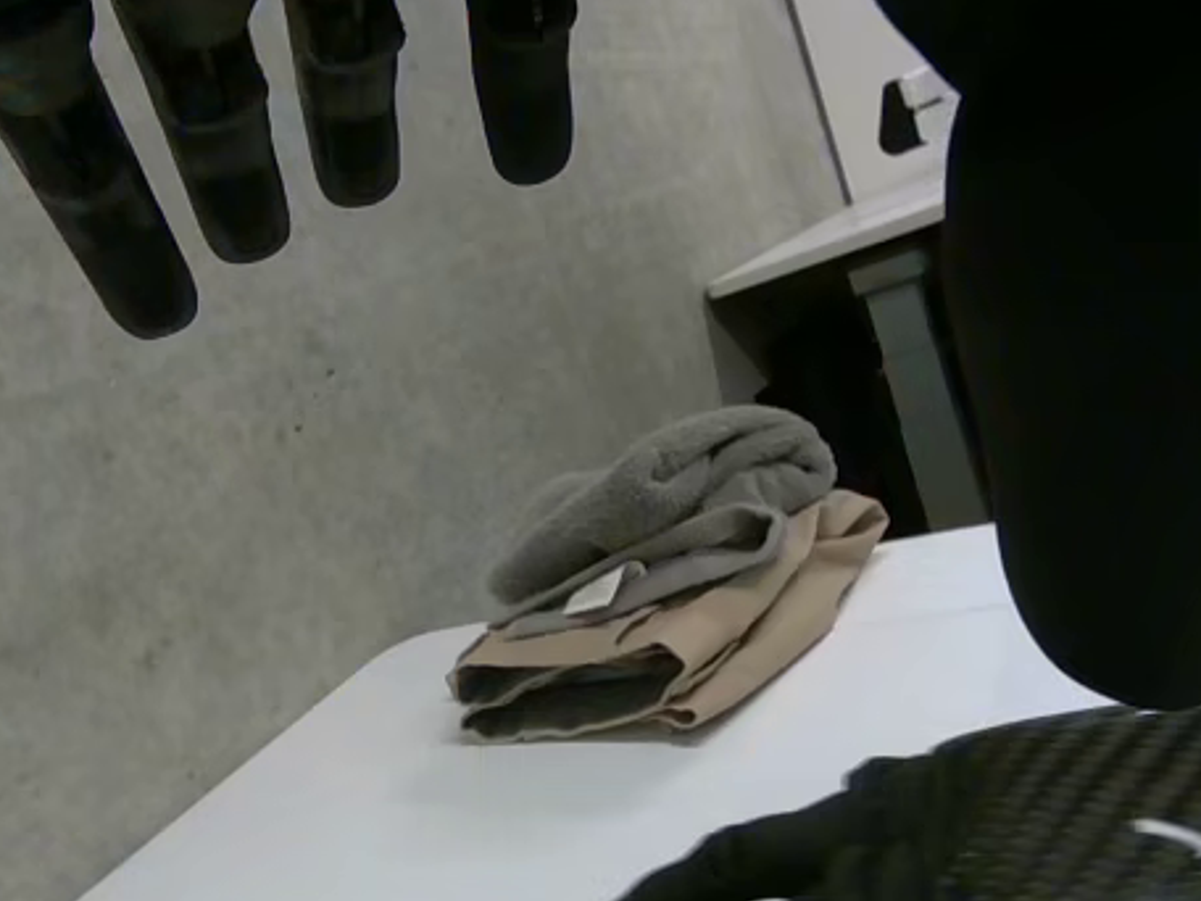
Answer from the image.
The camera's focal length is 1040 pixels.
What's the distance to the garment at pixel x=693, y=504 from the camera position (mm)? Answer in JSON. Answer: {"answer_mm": 581}
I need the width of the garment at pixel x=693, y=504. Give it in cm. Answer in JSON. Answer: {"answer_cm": 8.4}
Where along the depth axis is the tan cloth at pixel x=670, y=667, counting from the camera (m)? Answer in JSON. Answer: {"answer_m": 0.541}
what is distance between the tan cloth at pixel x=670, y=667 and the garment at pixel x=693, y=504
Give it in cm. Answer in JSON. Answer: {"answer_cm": 9.7}
